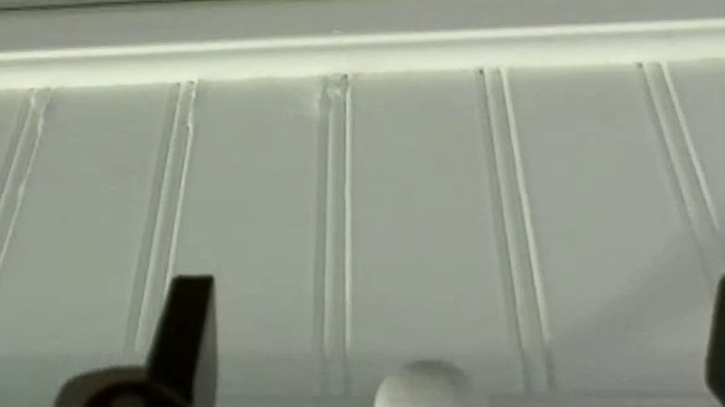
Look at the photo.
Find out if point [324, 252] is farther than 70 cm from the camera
nope
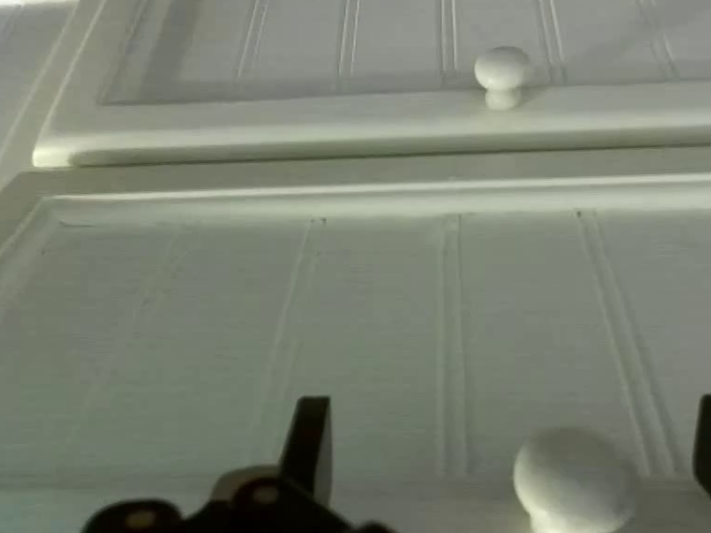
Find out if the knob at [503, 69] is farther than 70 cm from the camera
nope
